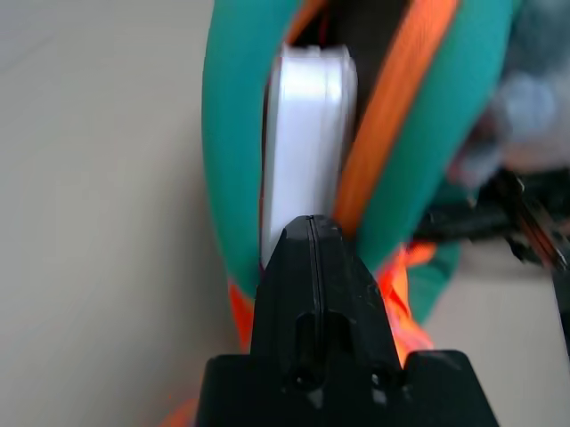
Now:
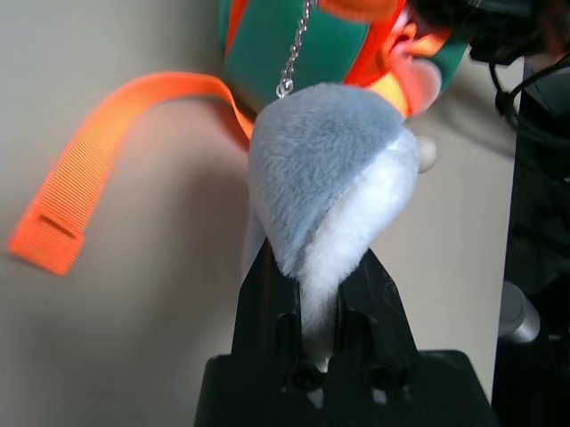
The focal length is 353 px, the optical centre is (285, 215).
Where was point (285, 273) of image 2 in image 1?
moved
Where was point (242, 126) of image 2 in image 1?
hidden
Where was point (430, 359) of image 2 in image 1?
on the gripper
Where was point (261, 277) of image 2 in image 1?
on the gripper
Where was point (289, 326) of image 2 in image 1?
on the gripper
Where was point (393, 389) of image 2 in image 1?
on the gripper
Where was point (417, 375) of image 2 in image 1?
on the gripper
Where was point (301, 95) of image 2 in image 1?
out of view
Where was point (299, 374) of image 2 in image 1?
on the gripper
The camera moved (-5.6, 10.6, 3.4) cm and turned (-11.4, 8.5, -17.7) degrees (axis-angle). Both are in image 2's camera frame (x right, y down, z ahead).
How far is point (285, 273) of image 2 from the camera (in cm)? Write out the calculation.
In image 1: it moved, so can't triangulate
Depth ≈ 8.8 cm
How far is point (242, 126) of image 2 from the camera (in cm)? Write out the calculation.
In image 1: hidden, so can't triangulate
Depth ≈ 20.7 cm
